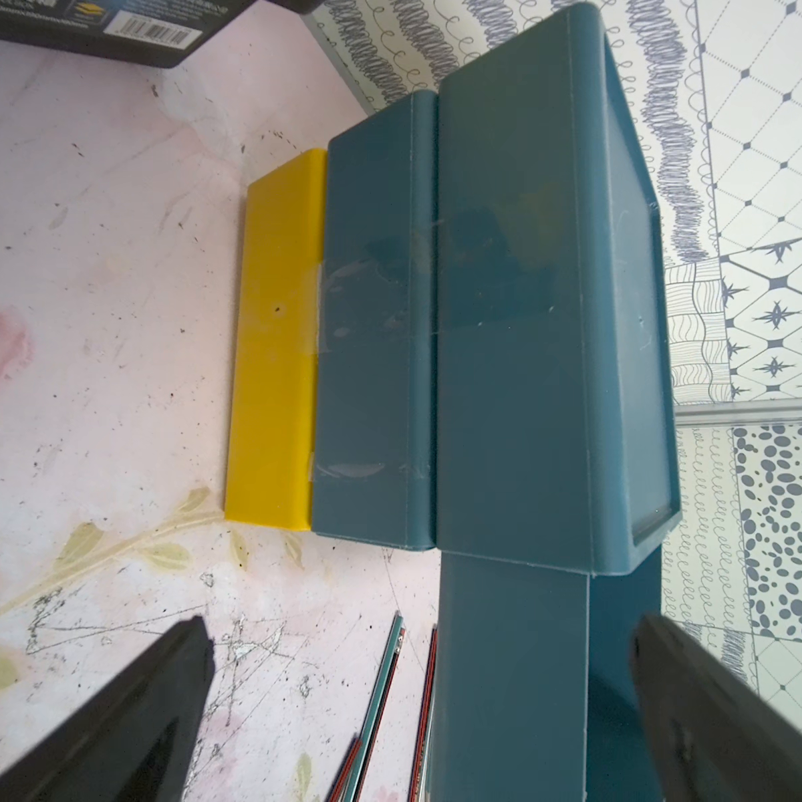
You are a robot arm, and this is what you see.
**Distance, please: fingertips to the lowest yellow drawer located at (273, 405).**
Roughly 0.178 metres

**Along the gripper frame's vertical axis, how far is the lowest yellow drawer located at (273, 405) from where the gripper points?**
Down by 0.031 metres

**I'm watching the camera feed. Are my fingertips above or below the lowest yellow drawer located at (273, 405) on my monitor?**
Below

